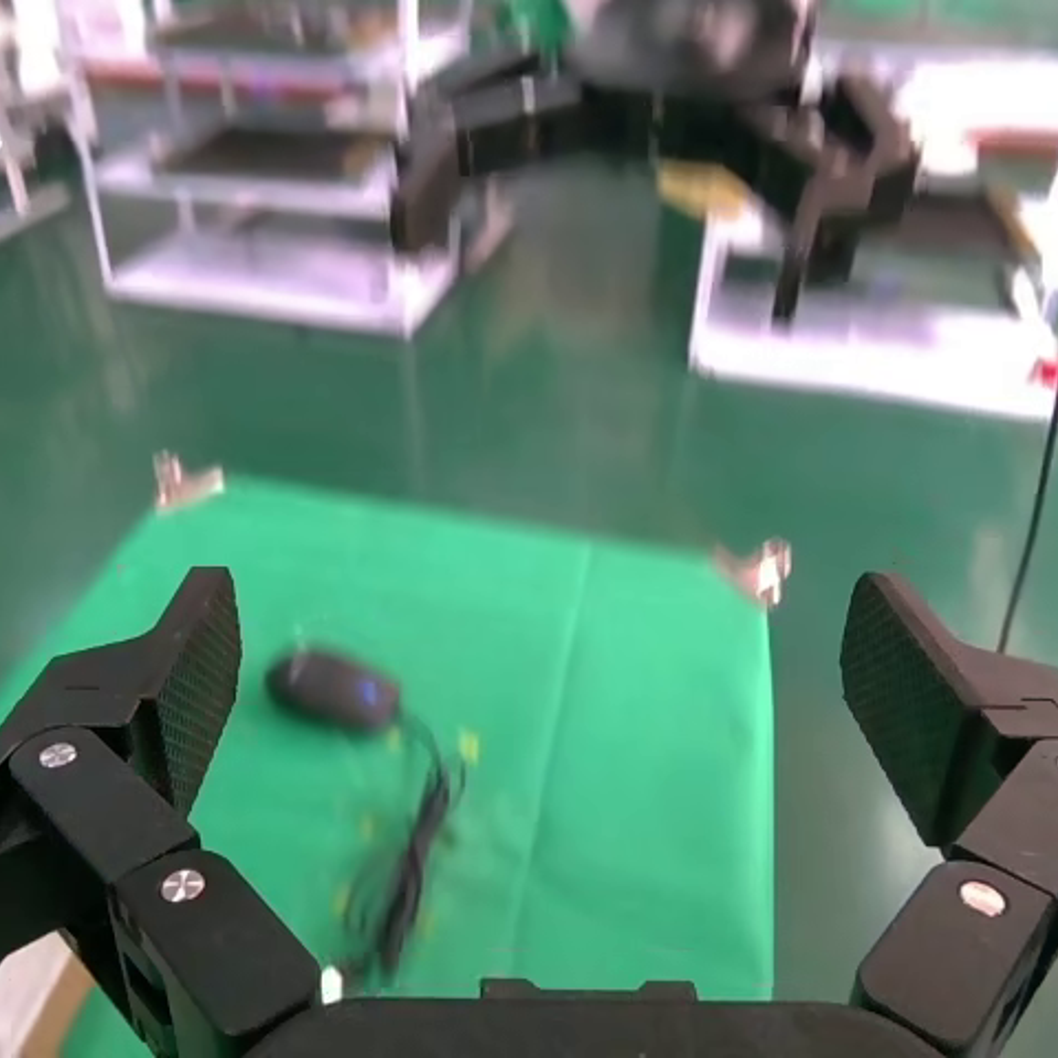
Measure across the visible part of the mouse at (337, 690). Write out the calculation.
Physical span ≈ 9.9 cm
Endpoints: (269, 668), (399, 711)
Span in the image = √((399 − 269)² + (711 − 668)²) = 137 px
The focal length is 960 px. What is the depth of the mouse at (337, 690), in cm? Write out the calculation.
Depth = focal length × physical span ÷ span in the image = 960 × 9.9 ÷ 137 = 69.4 cm
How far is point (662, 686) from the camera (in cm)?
72.9
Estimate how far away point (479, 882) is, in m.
0.598
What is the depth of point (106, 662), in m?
0.126
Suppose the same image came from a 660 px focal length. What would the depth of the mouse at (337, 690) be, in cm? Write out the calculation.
Depth = focal length × physical span ÷ span in the image = 660 × 9.9 ÷ 137 = 47.7 cm
